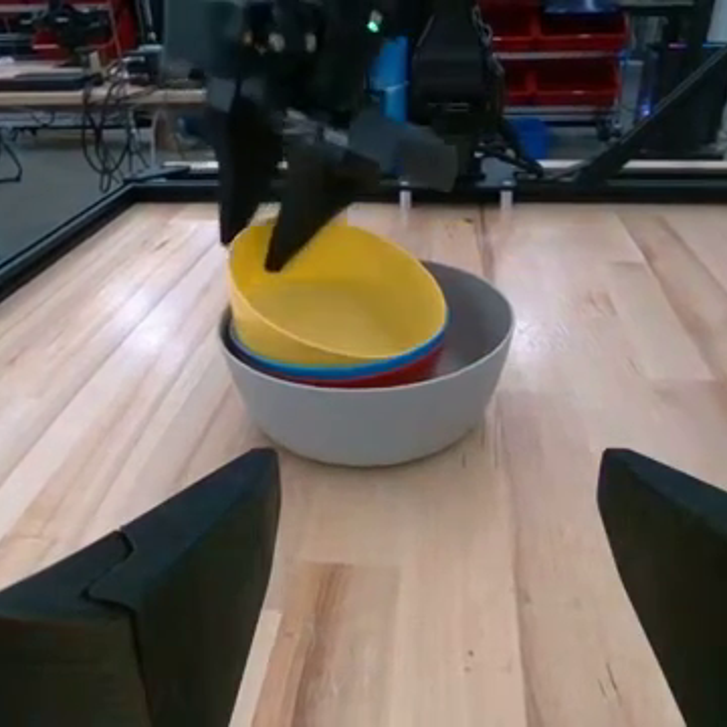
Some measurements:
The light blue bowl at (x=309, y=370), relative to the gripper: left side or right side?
left
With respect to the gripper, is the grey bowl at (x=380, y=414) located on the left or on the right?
left
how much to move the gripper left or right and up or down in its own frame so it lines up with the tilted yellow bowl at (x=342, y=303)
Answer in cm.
left: 3.6; down: 3.7
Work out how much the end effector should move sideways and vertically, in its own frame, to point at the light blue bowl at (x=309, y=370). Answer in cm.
left: 4.6; down: 5.1
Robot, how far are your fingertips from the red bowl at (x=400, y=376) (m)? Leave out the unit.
0.205
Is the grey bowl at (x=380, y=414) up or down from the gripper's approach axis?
down
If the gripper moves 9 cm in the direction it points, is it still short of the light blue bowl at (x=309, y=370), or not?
Yep
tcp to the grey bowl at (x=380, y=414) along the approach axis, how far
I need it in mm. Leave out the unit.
182
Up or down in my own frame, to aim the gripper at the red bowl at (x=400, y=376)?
down
